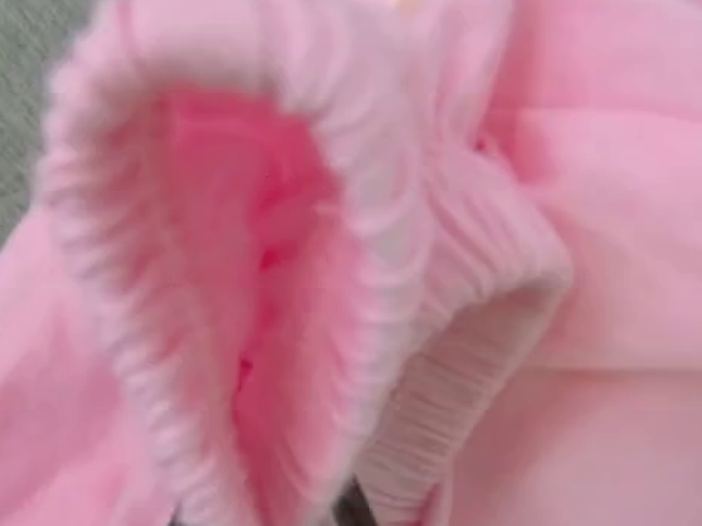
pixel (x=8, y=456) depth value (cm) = 13.3
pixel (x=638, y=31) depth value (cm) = 13.1
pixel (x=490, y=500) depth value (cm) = 14.2
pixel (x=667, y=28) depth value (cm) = 13.1
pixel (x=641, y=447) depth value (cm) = 14.4
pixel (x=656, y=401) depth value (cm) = 14.4
